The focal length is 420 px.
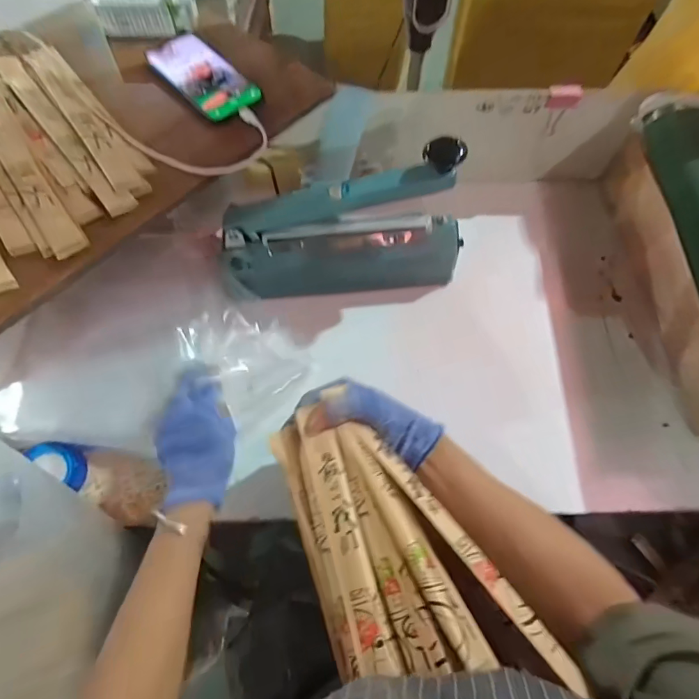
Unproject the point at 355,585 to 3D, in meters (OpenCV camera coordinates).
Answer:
(0.004, 0.168, 0.300)

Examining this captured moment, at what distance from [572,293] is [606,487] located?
0.277 metres

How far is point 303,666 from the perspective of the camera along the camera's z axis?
0.404 metres

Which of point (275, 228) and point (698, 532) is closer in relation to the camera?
point (275, 228)

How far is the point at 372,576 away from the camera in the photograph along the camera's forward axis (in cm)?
30.1

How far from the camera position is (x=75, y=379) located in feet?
1.627

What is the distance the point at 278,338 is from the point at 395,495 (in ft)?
0.884

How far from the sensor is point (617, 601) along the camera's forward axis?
29.4cm

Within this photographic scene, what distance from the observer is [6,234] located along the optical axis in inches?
16.65

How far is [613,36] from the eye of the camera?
120.6cm

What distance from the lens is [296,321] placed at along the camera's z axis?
533 mm

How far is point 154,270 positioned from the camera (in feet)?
1.839

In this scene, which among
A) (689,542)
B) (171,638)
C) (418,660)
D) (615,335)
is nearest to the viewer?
(418,660)

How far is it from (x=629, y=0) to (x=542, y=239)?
101.8 centimetres

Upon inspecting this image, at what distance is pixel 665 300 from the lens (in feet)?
1.808

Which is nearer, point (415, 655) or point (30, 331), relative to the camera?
point (415, 655)

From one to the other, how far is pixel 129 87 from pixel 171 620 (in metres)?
0.611

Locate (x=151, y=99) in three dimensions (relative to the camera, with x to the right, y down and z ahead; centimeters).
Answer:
(-25.1, -31.6, 53.2)

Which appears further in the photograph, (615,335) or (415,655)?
(615,335)

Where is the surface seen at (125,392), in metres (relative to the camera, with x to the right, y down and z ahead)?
(-0.268, 0.051, 0.504)

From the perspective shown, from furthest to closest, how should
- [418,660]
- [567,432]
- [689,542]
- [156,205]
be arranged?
[689,542]
[567,432]
[156,205]
[418,660]

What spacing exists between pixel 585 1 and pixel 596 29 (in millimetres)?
81

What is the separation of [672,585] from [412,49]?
3.697ft
